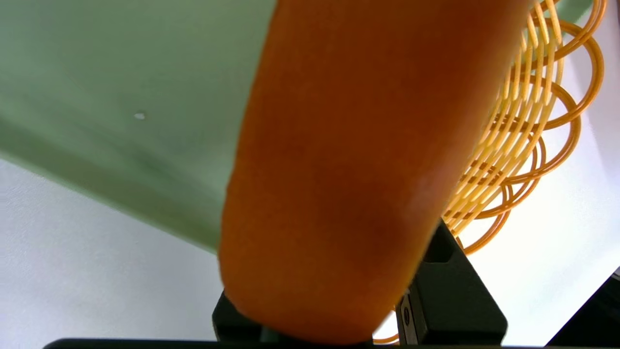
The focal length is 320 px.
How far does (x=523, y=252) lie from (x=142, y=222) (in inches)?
12.11

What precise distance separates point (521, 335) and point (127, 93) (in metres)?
0.445

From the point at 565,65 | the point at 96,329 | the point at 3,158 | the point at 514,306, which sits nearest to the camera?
the point at 3,158

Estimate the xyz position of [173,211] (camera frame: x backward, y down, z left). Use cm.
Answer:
(-14.2, 1.6, 6.3)

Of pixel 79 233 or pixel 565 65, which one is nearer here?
pixel 79 233

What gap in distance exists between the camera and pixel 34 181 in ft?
0.383

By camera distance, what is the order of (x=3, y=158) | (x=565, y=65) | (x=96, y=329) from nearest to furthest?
1. (x=3, y=158)
2. (x=96, y=329)
3. (x=565, y=65)

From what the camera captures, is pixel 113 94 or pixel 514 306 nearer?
pixel 113 94

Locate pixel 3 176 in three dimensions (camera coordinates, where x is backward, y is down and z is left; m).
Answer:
(-0.113, 0.000, 0.112)

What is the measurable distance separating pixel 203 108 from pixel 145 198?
0.046 metres

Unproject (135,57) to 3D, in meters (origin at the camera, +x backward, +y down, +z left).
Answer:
(-0.113, -0.043, 0.064)

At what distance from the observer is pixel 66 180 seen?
120mm

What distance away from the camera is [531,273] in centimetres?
30.5

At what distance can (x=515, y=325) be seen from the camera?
33.9 cm

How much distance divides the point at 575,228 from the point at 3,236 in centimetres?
41.9

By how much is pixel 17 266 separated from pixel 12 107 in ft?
0.216

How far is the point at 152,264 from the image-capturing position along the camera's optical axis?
14.9 cm

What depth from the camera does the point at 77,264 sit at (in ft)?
0.444

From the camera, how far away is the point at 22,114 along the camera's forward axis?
0.351 ft

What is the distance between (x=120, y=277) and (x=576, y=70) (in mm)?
301

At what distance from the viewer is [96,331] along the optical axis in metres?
0.151

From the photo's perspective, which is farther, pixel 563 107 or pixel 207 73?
pixel 563 107

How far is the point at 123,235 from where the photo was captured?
0.452 feet
